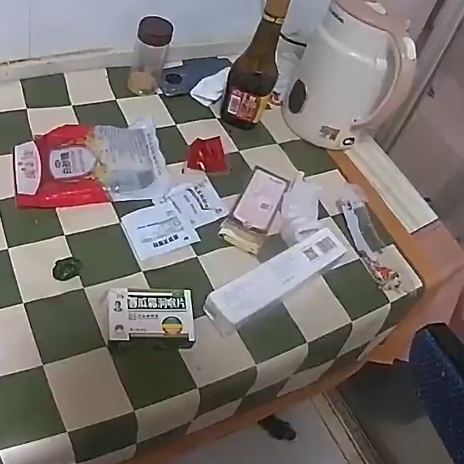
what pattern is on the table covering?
it has a green and cream checkered pattern.
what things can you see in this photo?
there's a kettle, a dark bottle, a jar with a brown lid, a red and clear plastic packet, some small white packets, a few boxes and a crumpled green scrap.
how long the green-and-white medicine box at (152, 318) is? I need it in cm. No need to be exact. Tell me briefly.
Best guess, 9 centimetres.
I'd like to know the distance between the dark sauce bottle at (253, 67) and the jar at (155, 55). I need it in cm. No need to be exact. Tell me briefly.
15 centimetres
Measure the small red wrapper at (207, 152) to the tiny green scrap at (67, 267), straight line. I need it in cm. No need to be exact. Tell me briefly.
About 26 centimetres, straight-line.
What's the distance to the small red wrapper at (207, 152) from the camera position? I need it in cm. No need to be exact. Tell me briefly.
68 centimetres or so.
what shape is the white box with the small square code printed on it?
it's a long, narrow rectangular box.
